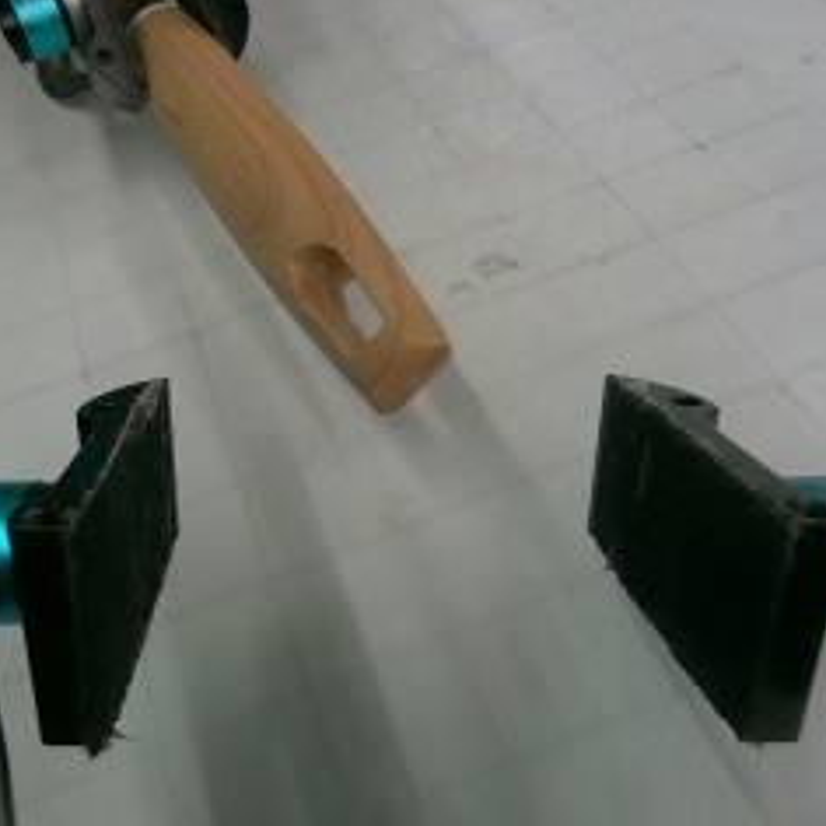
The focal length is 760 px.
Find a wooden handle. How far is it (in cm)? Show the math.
Pixel: (299, 225)
Opposite edges: (236, 237), (326, 169)
Size in the image = sqrt((326 - 236)^2 + (237 - 169)^2) = 113 px
Real size ≈ 2.1 cm
Distance from the camera = focal length * real size / size in the image = 760 * 2.1 / 113 = 14.1 cm
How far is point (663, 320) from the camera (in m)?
0.143
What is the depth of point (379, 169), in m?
0.180
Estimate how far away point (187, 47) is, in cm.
16.2
